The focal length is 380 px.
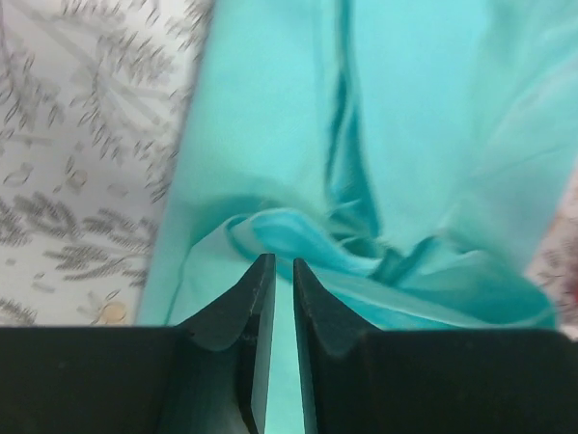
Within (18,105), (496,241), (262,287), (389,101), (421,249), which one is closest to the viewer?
(262,287)

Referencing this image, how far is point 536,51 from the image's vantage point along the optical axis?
0.219 metres

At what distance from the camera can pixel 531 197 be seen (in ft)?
0.827

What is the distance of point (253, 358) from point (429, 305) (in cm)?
17.2

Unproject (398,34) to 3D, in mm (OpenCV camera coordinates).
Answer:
(54, -90, 186)

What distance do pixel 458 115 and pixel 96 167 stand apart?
0.619 ft

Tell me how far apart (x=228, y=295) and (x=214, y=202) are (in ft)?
0.289

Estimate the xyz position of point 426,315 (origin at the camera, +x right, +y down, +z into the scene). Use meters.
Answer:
(0.080, 0.057, 0.219)

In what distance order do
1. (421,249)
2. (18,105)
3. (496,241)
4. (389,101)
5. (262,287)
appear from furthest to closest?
1. (496,241)
2. (421,249)
3. (389,101)
4. (18,105)
5. (262,287)

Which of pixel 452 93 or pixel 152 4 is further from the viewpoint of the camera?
pixel 452 93

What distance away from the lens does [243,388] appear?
0.069 m

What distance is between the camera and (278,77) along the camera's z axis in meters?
0.177

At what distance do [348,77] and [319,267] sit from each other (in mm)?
95

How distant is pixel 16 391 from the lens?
30 mm

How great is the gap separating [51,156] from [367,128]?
146 mm

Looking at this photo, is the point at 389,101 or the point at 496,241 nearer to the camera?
the point at 389,101

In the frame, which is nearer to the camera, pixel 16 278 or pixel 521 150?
pixel 16 278

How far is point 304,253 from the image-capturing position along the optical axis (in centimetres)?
18.9

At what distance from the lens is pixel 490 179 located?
0.774 ft

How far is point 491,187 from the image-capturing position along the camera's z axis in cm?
23.7

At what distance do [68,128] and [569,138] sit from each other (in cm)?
29.5

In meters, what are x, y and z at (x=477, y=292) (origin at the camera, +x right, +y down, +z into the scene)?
(0.118, 0.048, 0.237)

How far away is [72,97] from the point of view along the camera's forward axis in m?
0.157
